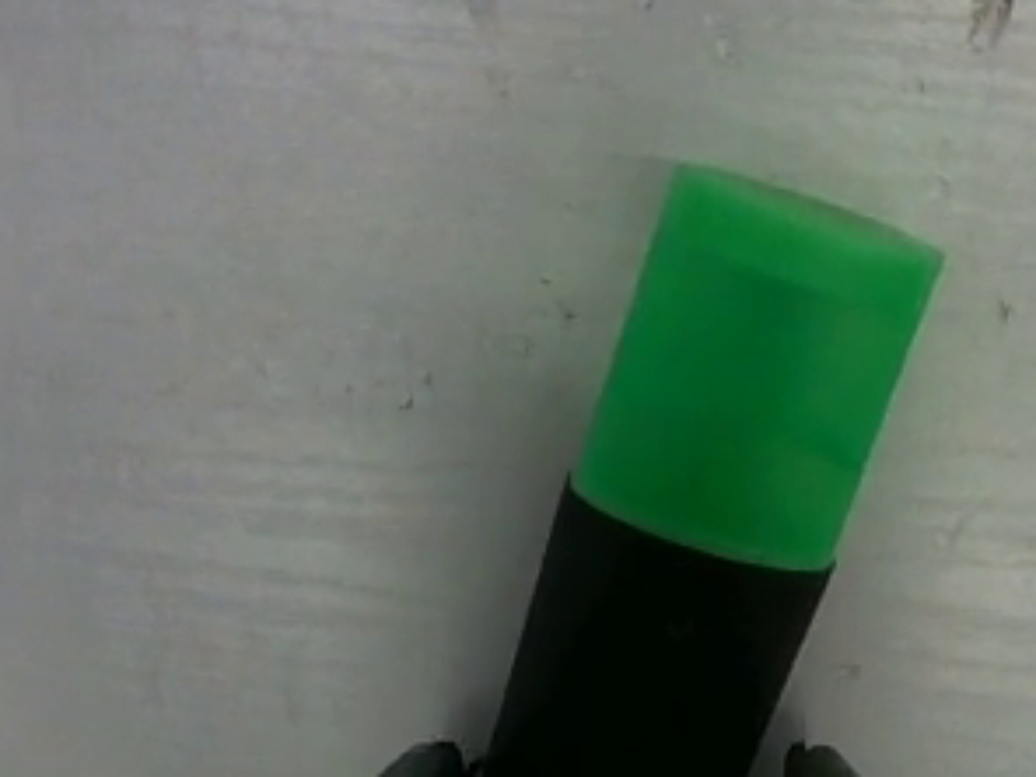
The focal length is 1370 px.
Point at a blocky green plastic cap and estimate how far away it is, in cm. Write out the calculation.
Location: (775, 306)
Edges: (699, 546), (814, 201)
Size in pixels = sqrt((814 - 699)^2 + (546 - 201)^2) = 364 px
Real size ≈ 3.3 cm
Distance from the camera = focal length * real size / size in pixels = 1370 * 3.3 / 364 = 12.4 cm
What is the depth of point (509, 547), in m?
0.146
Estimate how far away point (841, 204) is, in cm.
13.3
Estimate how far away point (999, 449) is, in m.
0.142
